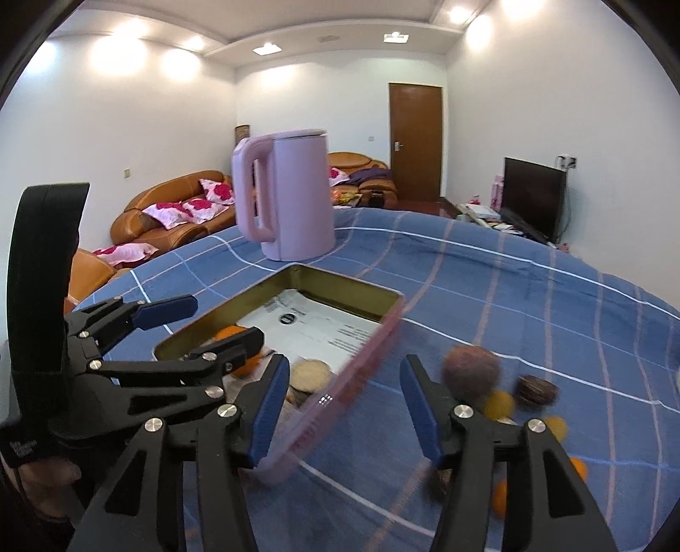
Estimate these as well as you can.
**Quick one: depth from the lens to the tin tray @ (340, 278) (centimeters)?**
Depth: 28.2 cm.

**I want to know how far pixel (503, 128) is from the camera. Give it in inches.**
67.4 in.

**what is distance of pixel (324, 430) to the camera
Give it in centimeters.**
Close to 16.7 cm.

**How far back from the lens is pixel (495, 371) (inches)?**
6.5 in from the camera.

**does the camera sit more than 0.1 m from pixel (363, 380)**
yes

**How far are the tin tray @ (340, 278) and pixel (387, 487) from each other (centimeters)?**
Just about 20.8 cm.

